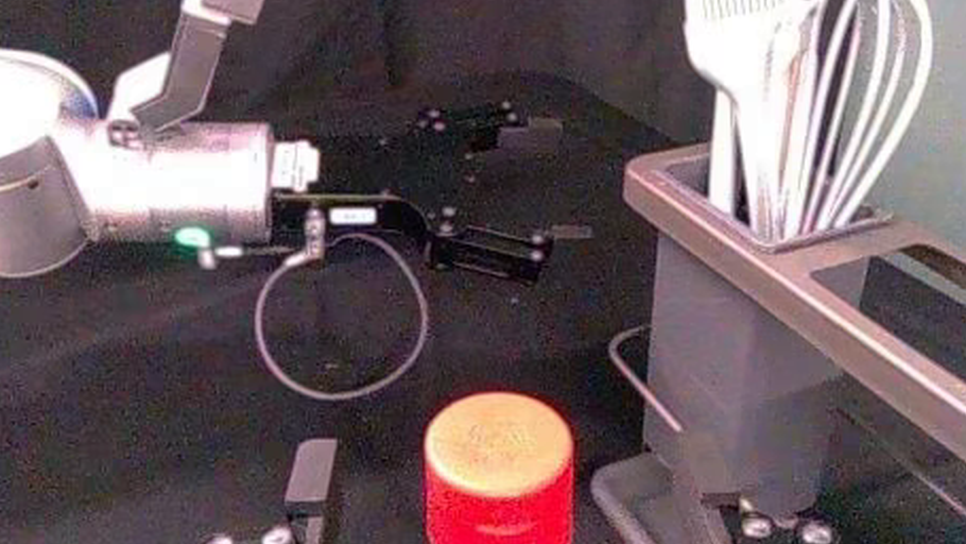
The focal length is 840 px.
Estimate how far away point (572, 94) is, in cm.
86.3
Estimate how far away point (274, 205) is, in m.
0.389
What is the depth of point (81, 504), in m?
0.373
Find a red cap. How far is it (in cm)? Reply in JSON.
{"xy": [497, 449], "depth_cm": 15.5}
